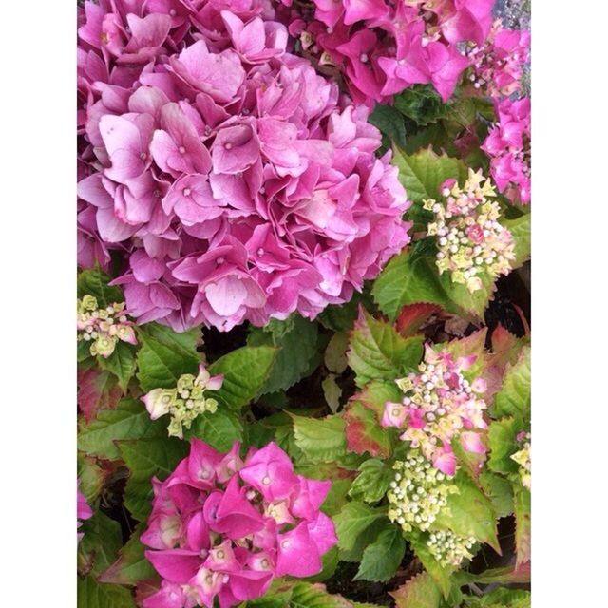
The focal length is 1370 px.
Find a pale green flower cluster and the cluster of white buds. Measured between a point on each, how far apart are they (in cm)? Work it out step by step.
Pale green flower cluster: at (183, 400), depth ~ 80.6 cm
Cluster of white buds: at (440, 408), depth ~ 83.4 cm
Offset across the image ~ 15.4 cm
Depth offset = 83.4 - 80.6 = 2.8 cm
Straight-line distance = sqrt(offset across the image**2 + depth offset**2) = sqrt(15.4**2 + 2.8**2) = 15.7 cm
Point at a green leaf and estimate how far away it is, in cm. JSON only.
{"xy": [147, 468], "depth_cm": 80.2}
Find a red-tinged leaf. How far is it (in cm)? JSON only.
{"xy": [522, 525], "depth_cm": 87.2}
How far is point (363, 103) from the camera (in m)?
0.797
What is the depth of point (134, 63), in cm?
75.0
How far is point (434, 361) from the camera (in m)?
0.841
